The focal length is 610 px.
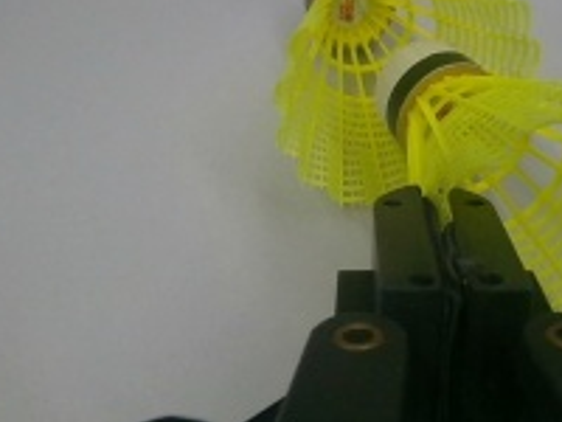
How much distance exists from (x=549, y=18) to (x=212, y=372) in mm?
156

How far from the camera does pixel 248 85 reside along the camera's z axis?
0.187 meters

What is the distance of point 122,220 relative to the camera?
0.164 m

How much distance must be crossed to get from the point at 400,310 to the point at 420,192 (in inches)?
1.60

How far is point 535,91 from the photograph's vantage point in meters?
0.119

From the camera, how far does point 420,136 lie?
0.126 meters

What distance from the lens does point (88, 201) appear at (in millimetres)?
168

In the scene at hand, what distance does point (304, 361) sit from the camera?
67 mm

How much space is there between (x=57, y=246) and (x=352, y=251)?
73 mm

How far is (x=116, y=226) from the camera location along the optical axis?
0.163m

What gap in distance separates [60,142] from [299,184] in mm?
68

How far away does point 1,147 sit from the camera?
0.592ft

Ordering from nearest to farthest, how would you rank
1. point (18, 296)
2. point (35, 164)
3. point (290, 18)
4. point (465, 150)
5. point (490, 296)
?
1. point (490, 296)
2. point (465, 150)
3. point (18, 296)
4. point (35, 164)
5. point (290, 18)

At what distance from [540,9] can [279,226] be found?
0.122 meters

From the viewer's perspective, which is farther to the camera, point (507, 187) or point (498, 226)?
point (507, 187)

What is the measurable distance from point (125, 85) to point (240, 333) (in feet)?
0.290

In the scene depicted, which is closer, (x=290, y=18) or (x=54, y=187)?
(x=54, y=187)

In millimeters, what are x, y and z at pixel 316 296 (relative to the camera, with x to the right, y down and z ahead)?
(9, 20, 147)

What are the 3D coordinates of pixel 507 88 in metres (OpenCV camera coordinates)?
(0.047, -0.025, 0.121)

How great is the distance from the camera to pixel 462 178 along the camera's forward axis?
0.129 metres

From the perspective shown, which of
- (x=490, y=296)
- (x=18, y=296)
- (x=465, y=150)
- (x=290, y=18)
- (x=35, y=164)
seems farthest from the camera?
(x=290, y=18)

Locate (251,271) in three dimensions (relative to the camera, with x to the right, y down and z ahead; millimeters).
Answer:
(-6, 15, 152)

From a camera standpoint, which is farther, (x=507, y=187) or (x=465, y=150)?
(x=507, y=187)
